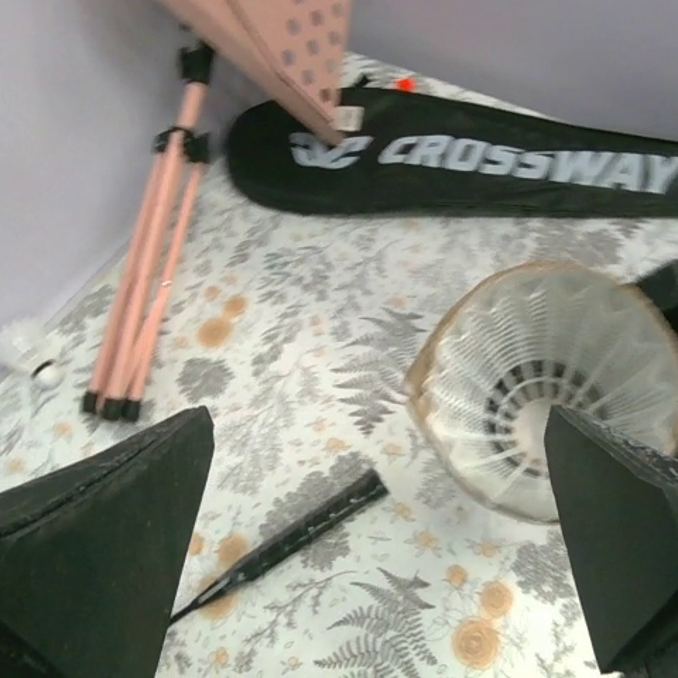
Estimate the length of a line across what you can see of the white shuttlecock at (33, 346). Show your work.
Physical size ≈ 5.7 cm
Opposite edges: (20, 372), (43, 328)
Apparent size = √((43 - 20)² + (372 - 328)²) = 50 px
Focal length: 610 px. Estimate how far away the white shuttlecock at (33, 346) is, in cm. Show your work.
Depth = focal length × physical size / apparent size = 610 × 5.7 / 50 = 69.5 cm
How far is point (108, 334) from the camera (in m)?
0.658
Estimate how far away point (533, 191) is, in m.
0.752
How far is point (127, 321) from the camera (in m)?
0.637
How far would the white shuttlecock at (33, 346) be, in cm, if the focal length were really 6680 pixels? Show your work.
Depth = focal length × physical size / apparent size = 6680 × 5.7 / 50 = 761.5 cm
